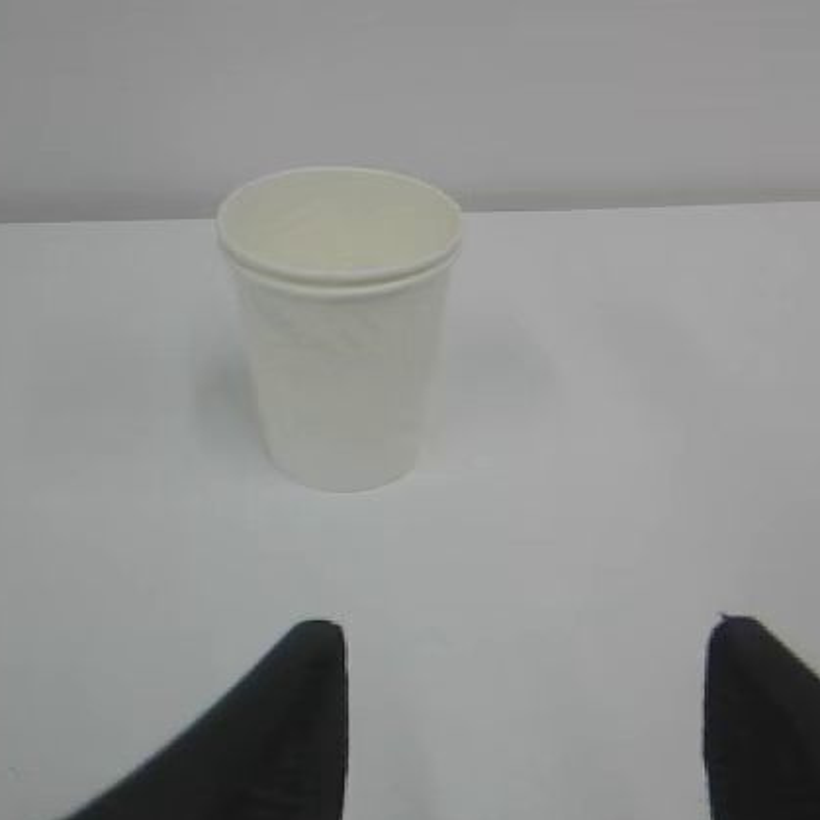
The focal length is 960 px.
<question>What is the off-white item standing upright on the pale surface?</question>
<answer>Stacked paper cups</answer>
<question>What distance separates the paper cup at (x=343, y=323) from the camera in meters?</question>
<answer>0.266 meters.</answer>
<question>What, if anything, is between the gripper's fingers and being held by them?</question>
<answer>Nothing</answer>
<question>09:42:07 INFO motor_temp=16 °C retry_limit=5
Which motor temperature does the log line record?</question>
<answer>The log line records a motor temperature of 16 °C.</answer>
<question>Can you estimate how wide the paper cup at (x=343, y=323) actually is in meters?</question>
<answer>0.058 meters.</answer>
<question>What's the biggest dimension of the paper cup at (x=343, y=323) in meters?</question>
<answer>0.100 meters.</answer>
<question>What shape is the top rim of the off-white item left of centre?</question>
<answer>Round</answer>
